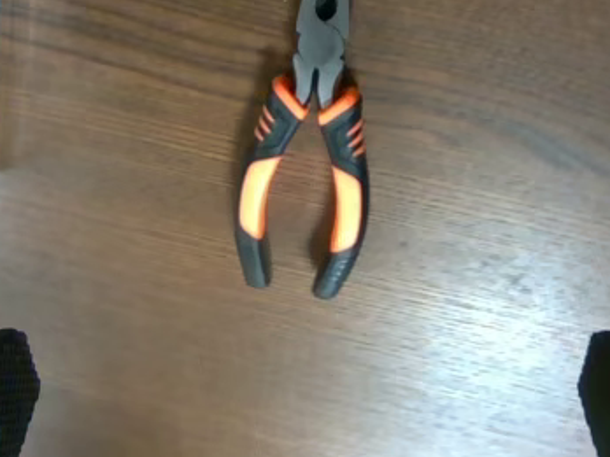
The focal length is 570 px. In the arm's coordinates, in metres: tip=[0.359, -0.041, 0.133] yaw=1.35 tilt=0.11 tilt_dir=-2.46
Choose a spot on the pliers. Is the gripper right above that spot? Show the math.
Pliers: pixel (319, 77)
Spot straight below the gripper: (337, 128)
Error right in the picture ≈ -0.007 m
Error up in the picture ≈ 0.019 m
Picture right, in the arm's axes = (cos(yaw), sin(yaw)) = (cos(1.35), sin(1.35)) = (0.219, 0.976)
Picture up, in the arm's axes = (-sin(yaw), cos(yaw)) = (-0.976, 0.219)
Move = error right × picture right + error up × picture up = -0.007 × (0.219, 0.976) + 0.019 × (-0.976, 0.219) = (-0.020, -0.003) m
Goal = tip + move = (0.359, -0.041) + (-0.020, -0.003) = (0.339, -0.044) m
Length of the move = √((-0.020)² + (-0.003)²) = 0.02022 m
Lined up (within 0.02 m)? 0.02022 ≥ 0.02, so no
